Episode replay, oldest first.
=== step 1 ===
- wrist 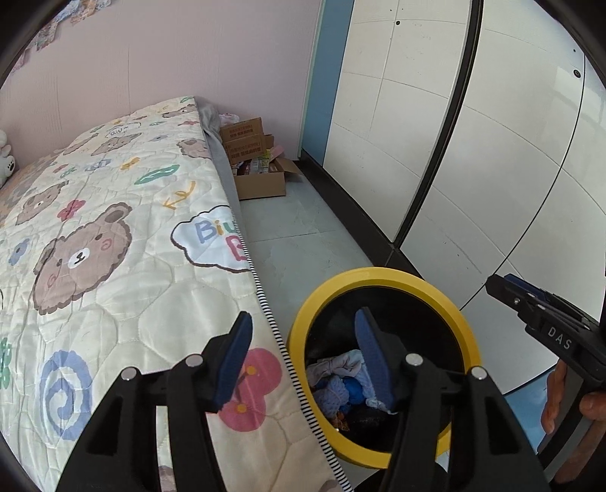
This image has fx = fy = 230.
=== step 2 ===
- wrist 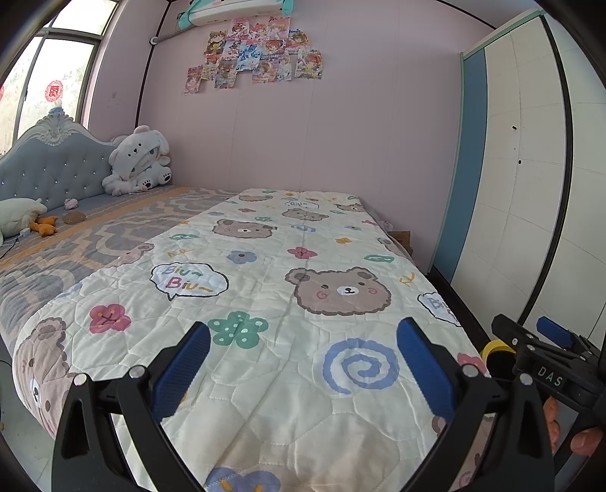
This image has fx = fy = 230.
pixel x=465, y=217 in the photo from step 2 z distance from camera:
133.9 centimeters
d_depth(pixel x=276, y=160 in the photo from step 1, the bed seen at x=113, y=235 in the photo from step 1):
129.7 centimeters
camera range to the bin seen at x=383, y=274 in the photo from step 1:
32.9 centimeters
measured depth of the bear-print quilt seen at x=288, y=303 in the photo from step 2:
42.6 centimeters
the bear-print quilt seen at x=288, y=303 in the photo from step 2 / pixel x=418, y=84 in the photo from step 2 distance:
190.9 centimeters
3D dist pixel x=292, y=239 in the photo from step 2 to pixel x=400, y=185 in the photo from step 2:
127.6 centimeters
